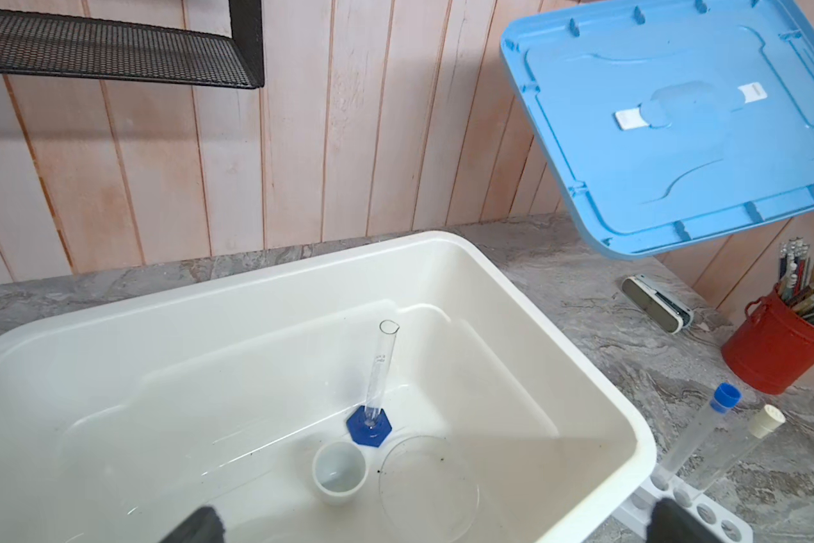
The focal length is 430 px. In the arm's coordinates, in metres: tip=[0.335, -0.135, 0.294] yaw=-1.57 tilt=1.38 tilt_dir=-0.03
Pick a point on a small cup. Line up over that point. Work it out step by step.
Small cup: at (340, 470)
Where the gripper would land: below the image
Error right in the image ≈ -0.028 m
Error up in the image ≈ 0.155 m
Image right, in the arm's axes = (cos(yaw), sin(yaw)) = (cos(-1.57), sin(-1.57)) = (0.001, -1.000)
Image up, in the arm's axes = (-sin(yaw), cos(yaw)) = (1.000, 0.001)
Move = error right × image right + error up × image up = -0.028 × (0.001, -1.000) + 0.155 × (1.000, 0.001) = (0.155, 0.028) m
Goal = tip + move = (0.335, -0.135) + (0.155, 0.028) = (0.490, -0.107) m
Length of the move = √(0.155² + 0.028²) = 0.158 m
Lined up already (within 0.02 m)? 0.158 ≥ 0.02, so no
